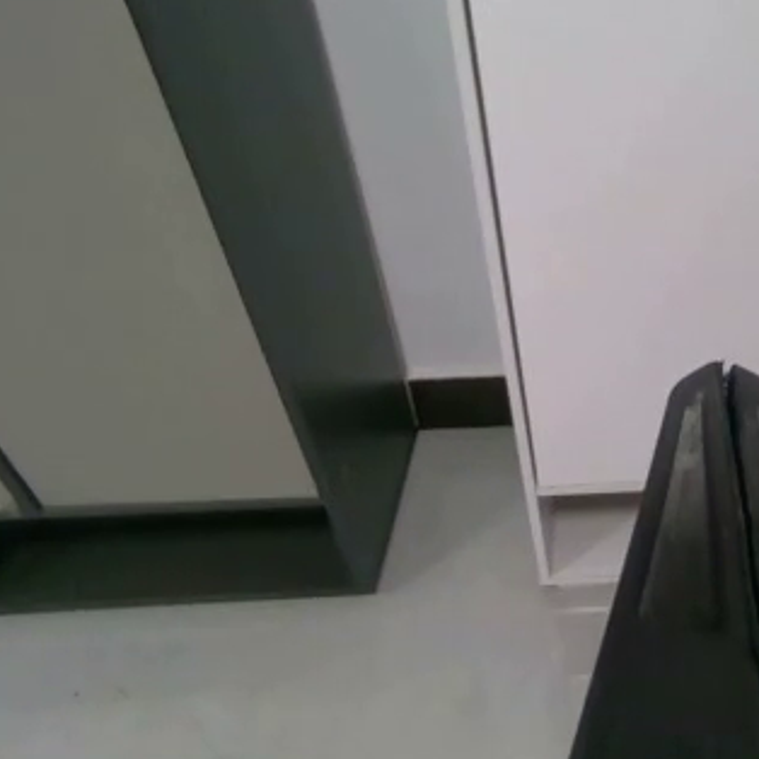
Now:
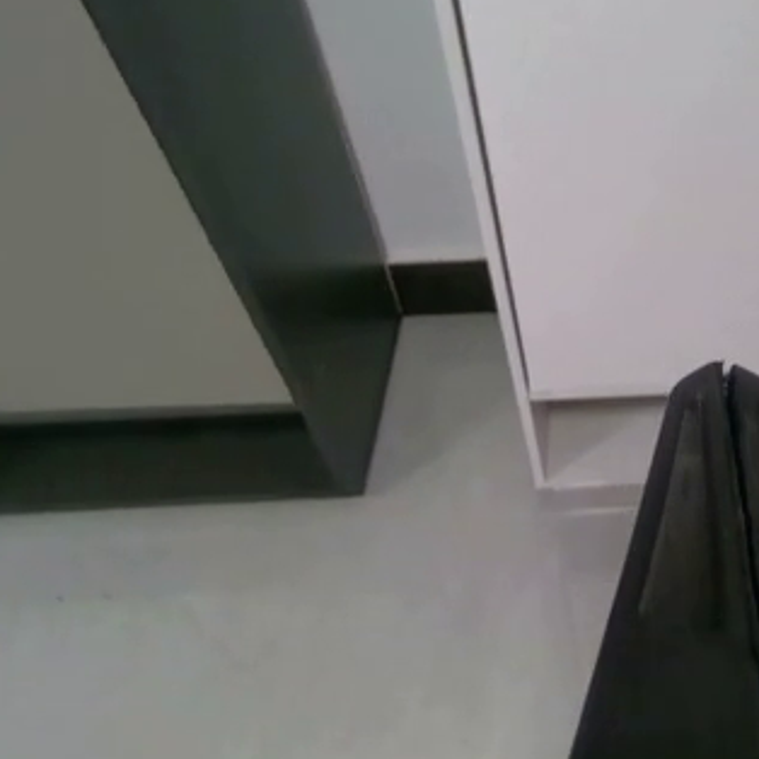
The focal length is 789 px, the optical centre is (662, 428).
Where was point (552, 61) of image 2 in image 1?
[565, 192]
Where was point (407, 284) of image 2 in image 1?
[424, 399]
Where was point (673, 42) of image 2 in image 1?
[667, 176]
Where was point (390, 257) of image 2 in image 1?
[410, 373]
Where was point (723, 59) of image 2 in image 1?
[710, 189]
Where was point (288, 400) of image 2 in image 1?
[314, 493]
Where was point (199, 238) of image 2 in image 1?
[250, 343]
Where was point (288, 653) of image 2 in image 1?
[296, 745]
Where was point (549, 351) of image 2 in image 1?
[558, 449]
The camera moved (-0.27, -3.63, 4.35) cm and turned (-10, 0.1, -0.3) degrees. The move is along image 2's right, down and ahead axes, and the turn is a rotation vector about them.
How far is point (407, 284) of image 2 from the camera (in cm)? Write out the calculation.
In image 1: (424, 399)
Lens distortion: small
Without the rotation = (424, 399) rotated by (10, -0.1, 0.3) degrees = (418, 257)
Disparity in y = 257 - 284 = -27 px
Pixels from centre = 257 - 428 = -171 px
Depth = (focal length · move down - pixels from centre · move ahead) / disparity = (789 · (-3.63) - (-171) · 4.35) / (-27) = (-2864.07 - (-743.85)) / (-27) = -2120.22 / (-27) = 78.5 cm
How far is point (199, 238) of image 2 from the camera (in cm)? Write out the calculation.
In image 1: (250, 343)
Lens distortion: small
Without the rotation = (250, 343) rotated by (10, -0.1, 0.3) degrees = (234, 197)
Disparity in y = 197 - 238 = -41 px
Pixels from centre = 197 - 428 = -231 px
Depth = (focal length · move down - pixels from centre · move ahead) / disparity = (789 · (-3.63) - (-231) · 4.35) / (-41) = (-2864.07 - (-1004.85)) / (-41) = -1859.22 / (-41) = 45.3 cm
